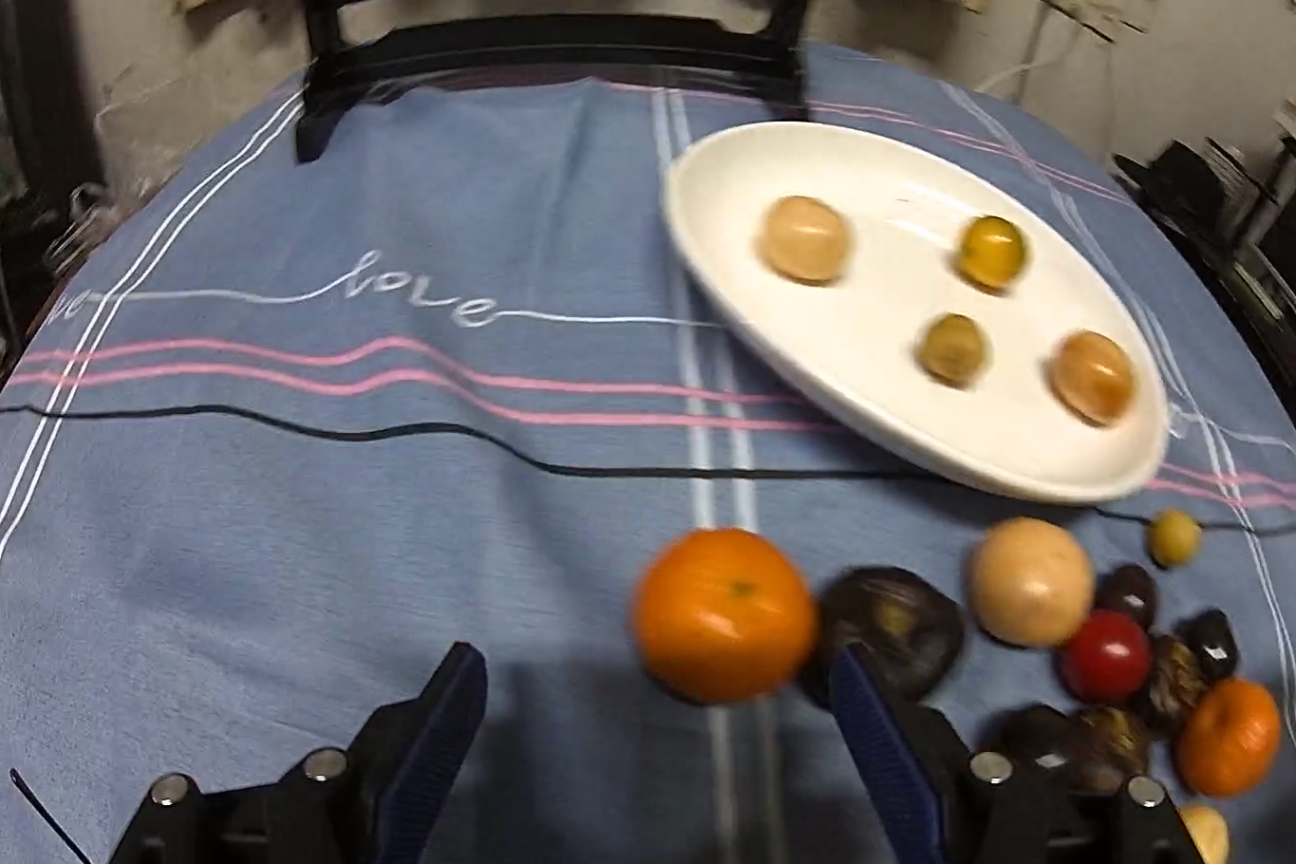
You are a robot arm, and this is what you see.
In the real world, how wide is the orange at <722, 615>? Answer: 0.044 m
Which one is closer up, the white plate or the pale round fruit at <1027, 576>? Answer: the pale round fruit
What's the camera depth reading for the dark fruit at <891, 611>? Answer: 0.146 m
